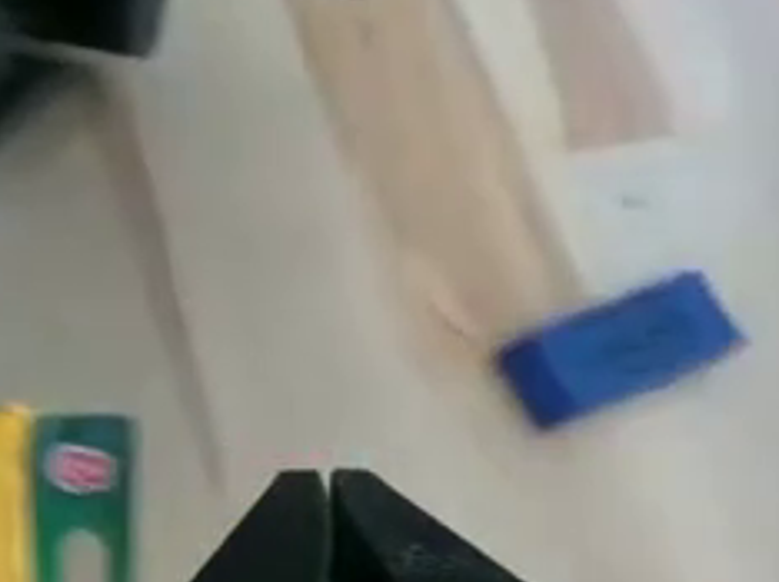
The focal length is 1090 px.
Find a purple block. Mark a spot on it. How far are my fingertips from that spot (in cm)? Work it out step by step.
Where the fingertips would meet: pixel (347, 538), depth ~ 10.9 cm
Purple block: pixel (617, 350), depth ~ 22.5 cm
Forward = object depth - fingertip depth = 22.5 - 10.9 = 11.6 cm
Right of the fingertips ~ 6.7 cm
Down from the fingertips ~ -1.9 cm
Distance = sqrt(forward**2 + right**2 + down**2) = sqrt(11.6**2 + 6.7**2 + (-1.9)**2) = 13.5 cm
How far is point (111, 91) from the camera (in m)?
0.249
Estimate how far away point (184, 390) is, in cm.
21.8
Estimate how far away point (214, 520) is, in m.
0.207
